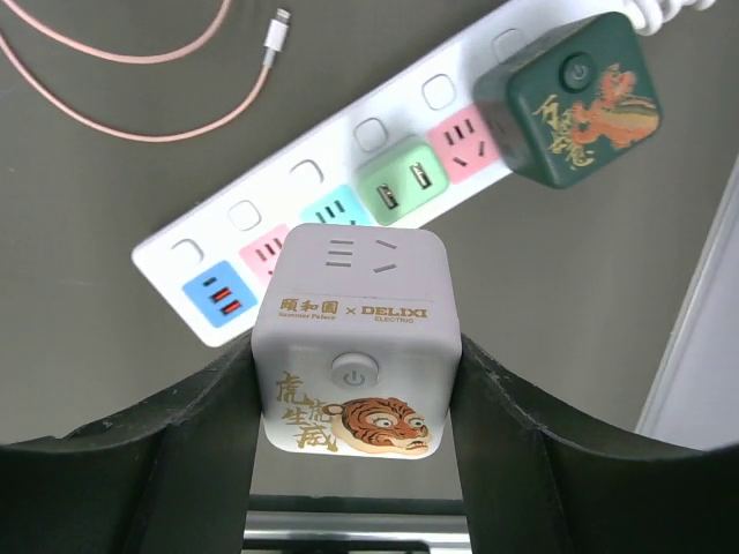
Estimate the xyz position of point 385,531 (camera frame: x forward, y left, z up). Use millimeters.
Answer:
(396, -14, -221)

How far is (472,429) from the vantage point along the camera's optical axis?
0.108 m

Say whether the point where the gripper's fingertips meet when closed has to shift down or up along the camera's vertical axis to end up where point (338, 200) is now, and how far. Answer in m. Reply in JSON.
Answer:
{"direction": "up", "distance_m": 0.066}

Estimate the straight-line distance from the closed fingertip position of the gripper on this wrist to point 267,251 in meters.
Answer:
0.134

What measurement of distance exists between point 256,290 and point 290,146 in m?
0.087

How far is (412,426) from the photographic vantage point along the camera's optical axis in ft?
0.421

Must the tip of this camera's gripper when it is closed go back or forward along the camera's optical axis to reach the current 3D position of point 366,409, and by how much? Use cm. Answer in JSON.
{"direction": "back", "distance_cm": 2.4}

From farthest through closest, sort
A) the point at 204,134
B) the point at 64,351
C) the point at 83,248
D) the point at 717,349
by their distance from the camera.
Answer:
the point at 717,349 > the point at 64,351 > the point at 83,248 > the point at 204,134

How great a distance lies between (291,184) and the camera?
0.825 ft

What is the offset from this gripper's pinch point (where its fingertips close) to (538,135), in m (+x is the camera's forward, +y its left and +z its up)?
(0.053, -0.080, 0.085)

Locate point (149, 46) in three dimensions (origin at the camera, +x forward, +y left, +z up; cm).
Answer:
(24.8, 12.2, 13.0)

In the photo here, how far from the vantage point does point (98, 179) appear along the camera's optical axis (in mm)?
272

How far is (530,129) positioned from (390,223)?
0.075 m

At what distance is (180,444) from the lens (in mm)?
72

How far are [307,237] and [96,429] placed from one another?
87mm

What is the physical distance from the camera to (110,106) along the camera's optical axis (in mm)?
258

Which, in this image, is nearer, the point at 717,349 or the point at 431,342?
the point at 431,342

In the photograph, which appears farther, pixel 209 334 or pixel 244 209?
pixel 209 334

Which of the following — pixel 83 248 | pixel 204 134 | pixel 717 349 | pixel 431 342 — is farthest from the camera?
pixel 717 349

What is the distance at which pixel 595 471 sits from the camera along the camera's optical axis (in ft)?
0.170

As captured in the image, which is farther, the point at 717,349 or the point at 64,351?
the point at 717,349

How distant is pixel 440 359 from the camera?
0.380ft

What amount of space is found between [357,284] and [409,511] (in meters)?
0.339

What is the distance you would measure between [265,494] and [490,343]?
8.84 inches

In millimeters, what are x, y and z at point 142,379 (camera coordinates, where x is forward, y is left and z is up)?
(326, 165, -71)

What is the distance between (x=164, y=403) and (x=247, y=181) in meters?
0.183

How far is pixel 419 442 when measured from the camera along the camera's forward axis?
13.2cm
